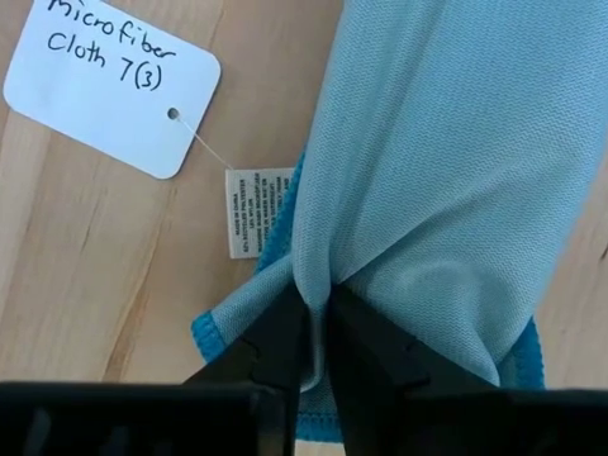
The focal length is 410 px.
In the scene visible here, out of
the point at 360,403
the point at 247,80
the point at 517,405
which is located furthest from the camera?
the point at 247,80

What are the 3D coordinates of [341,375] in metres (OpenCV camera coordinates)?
(0.008, 0.031, 0.087)

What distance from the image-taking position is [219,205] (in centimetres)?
9.9

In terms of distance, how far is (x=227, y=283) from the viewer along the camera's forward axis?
0.101 meters

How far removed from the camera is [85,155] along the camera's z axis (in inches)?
3.69

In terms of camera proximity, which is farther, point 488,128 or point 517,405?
point 488,128

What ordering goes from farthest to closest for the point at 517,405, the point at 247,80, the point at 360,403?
the point at 247,80, the point at 360,403, the point at 517,405

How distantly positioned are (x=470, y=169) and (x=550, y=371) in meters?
0.063

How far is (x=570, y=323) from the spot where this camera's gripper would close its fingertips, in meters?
0.067

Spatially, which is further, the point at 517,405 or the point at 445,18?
the point at 445,18

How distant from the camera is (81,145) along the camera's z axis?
3.68 inches

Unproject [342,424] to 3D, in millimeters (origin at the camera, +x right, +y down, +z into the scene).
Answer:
(8, 42, 88)

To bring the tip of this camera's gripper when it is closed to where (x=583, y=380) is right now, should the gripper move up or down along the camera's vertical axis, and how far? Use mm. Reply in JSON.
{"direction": "down", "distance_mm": 20}

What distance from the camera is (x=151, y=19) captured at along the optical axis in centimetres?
9.2

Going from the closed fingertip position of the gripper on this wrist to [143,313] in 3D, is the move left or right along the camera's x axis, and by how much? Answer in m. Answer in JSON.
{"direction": "left", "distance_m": 0.043}

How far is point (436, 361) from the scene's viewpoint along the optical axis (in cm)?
6.6

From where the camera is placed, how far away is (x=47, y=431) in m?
0.034

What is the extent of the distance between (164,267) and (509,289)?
0.261 ft

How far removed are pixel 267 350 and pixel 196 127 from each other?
56mm

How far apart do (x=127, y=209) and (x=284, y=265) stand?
4.0 cm

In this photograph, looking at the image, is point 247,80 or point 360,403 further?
point 247,80

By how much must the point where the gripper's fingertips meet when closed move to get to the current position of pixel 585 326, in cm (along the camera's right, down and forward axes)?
(7.0, 0.5, 0.1)

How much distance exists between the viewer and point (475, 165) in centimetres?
9.2

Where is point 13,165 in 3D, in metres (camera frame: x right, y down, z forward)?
(-0.069, -0.015, 0.092)

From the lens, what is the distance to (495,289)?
93mm

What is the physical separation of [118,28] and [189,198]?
4.2cm
